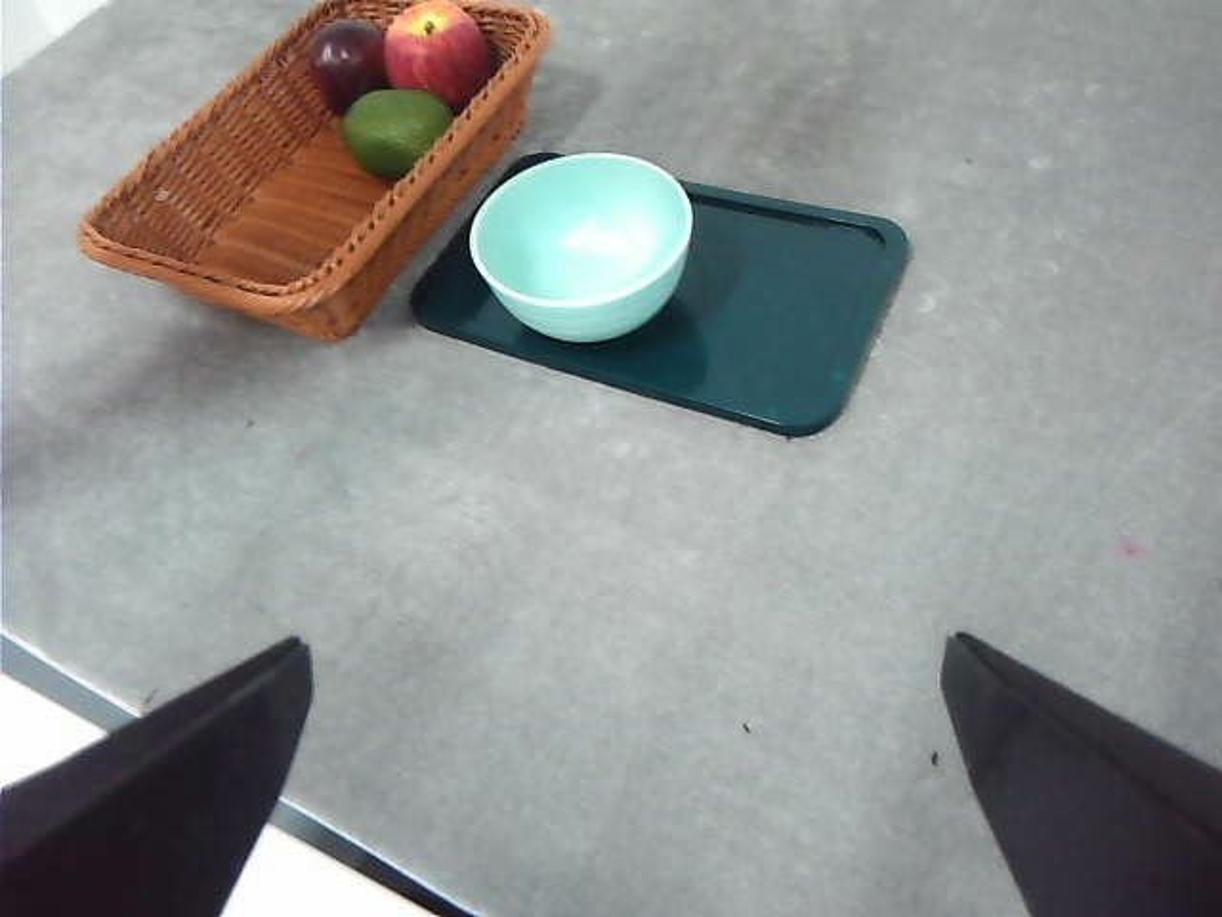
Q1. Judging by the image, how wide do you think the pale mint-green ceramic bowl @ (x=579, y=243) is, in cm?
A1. That'd be about 11.5cm.

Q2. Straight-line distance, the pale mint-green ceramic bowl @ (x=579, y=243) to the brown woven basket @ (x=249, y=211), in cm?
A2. About 24.5cm apart.

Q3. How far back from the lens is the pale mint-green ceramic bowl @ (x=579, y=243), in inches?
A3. Depth: 20.1in.

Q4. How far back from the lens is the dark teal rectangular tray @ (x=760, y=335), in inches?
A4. About 18.8in.

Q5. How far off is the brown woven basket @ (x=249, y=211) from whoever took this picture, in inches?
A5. It's about 23.2in away.

